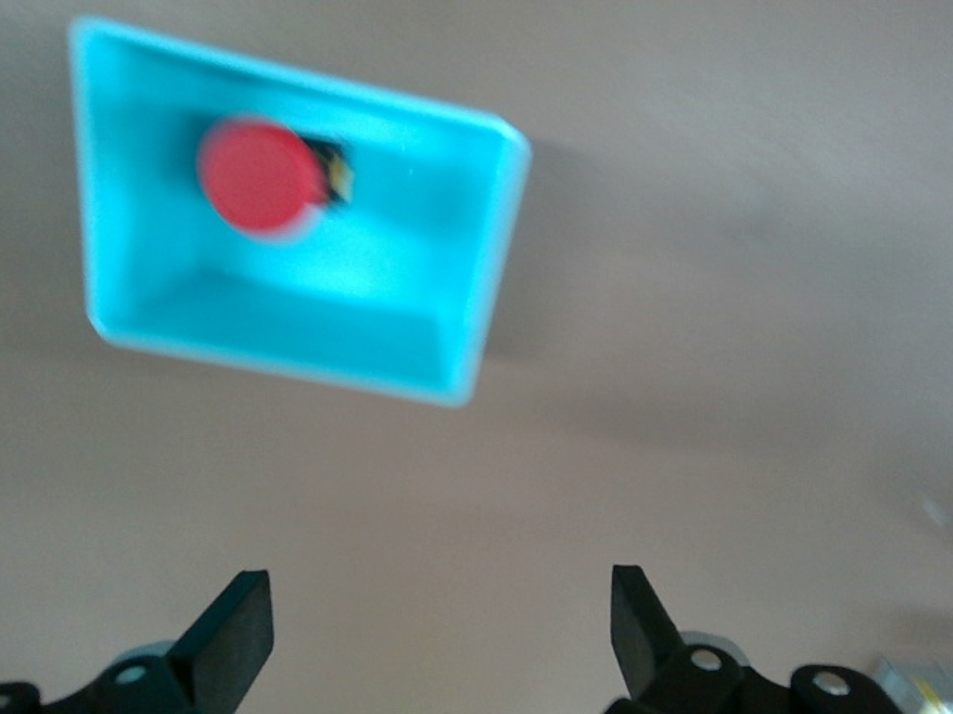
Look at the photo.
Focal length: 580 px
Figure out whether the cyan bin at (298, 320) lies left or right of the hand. To center on the cyan bin at (298, 320), the arm must translate left.
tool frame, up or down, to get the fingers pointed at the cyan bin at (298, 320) In the gripper's own frame, pointing straight at the cyan bin at (298, 320) requires the gripper to move up.
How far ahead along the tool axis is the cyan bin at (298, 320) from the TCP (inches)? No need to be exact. Along the tool axis, the cyan bin at (298, 320) sits beyond the tool tip by 4 inches.
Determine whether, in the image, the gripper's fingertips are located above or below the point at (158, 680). The gripper's fingertips appear above the point at (158, 680) in the image.
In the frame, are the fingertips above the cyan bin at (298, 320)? No.
